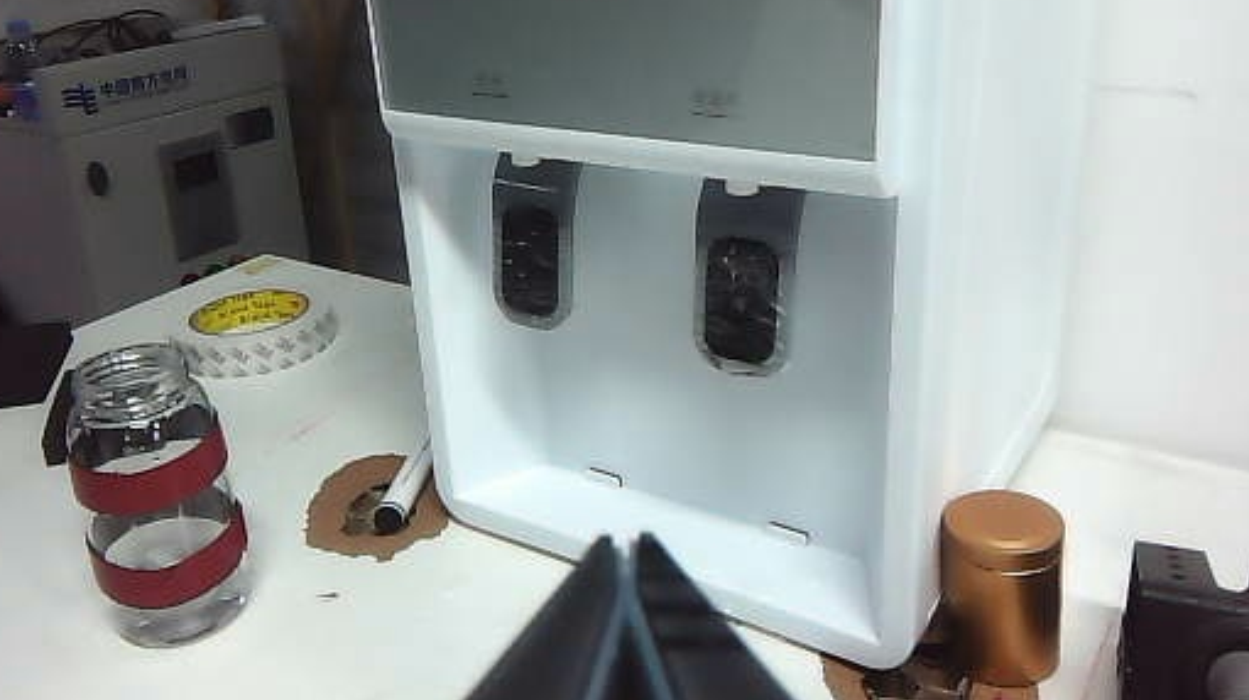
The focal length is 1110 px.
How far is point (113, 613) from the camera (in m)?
0.50
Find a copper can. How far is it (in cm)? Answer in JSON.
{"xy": [1000, 544], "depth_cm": 43.8}
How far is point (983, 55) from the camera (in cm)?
40.2
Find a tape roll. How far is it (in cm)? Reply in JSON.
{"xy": [251, 334], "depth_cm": 75.9}
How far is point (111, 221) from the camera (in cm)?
180.6
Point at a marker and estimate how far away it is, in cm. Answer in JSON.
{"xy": [390, 517], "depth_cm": 57.6}
